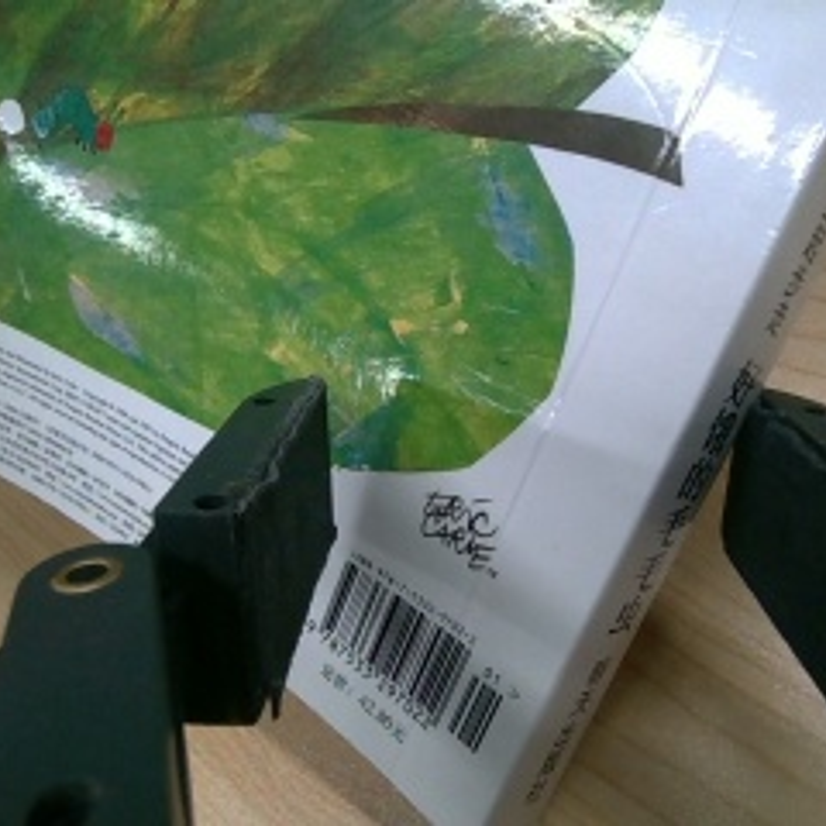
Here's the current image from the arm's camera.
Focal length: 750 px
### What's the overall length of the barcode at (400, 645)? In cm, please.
2.0 cm

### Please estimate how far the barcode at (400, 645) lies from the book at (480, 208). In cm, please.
5.5 cm

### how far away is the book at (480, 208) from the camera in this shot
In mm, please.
88 mm

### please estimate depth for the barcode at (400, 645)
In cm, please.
9.5 cm

